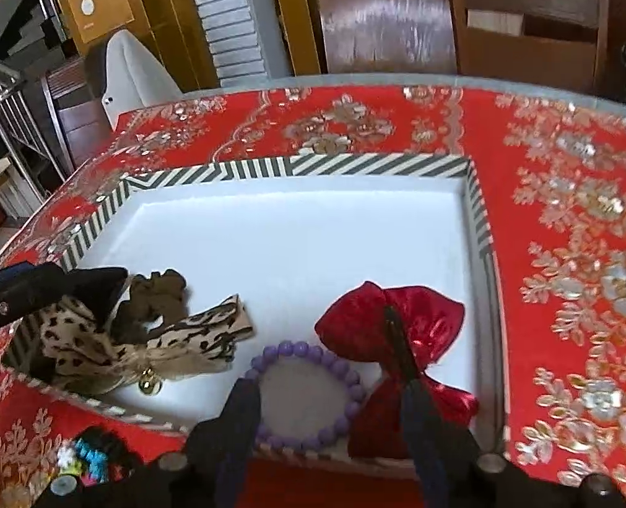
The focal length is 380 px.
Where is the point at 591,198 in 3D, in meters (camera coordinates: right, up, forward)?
(0.245, 0.056, 0.268)

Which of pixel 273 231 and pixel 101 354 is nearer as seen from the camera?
pixel 101 354

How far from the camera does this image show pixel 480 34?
0.687 metres

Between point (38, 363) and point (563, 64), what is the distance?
3.344ft

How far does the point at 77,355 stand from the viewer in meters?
0.197

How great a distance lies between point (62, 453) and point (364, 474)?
0.552 feet

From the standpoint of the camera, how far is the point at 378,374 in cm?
19.4

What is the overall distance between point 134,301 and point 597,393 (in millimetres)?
298

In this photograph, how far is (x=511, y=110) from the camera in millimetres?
400

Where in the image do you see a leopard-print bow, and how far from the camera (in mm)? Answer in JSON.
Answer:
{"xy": [142, 359], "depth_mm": 210}

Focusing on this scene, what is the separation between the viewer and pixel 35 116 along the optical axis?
1710mm

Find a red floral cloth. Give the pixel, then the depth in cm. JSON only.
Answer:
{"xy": [622, 302], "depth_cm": 19.2}

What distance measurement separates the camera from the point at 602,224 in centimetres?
24.5

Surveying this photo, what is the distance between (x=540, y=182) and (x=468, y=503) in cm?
30.9

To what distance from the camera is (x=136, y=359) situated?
8.22 inches

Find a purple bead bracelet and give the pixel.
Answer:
(307, 395)

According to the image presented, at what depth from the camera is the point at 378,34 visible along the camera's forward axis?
33.15 inches

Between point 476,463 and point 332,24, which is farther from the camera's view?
point 332,24

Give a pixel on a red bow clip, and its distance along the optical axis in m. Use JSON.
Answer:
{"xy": [432, 323], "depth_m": 0.191}

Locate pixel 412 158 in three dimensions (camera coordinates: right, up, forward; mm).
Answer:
(77, 75, 282)

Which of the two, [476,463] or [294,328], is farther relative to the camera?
[294,328]
